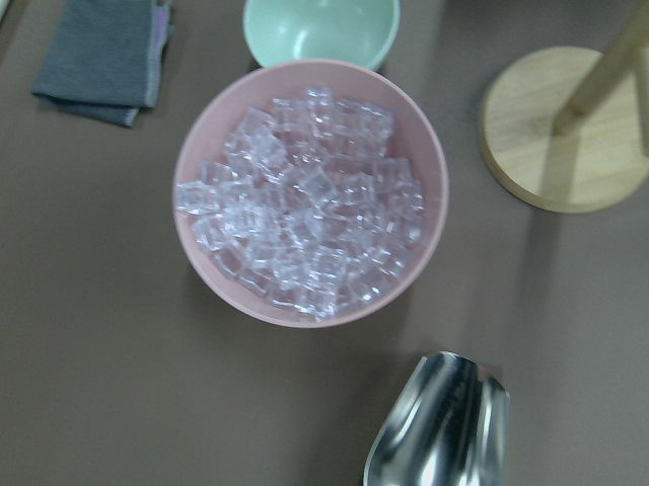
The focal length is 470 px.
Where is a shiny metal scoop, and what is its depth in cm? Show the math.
Pixel: (442, 435)
Edges: (387, 417), (506, 426)
Size in pixels = sqrt((506 - 387)^2 + (426 - 417)^2) = 119 px
Actual size ≈ 8.8 cm
Depth = focal length * actual size / size in pixels = 470 * 8.8 / 119 = 34.8 cm
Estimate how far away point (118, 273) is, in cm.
44.4
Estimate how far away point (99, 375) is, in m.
0.429
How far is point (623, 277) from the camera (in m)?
0.385
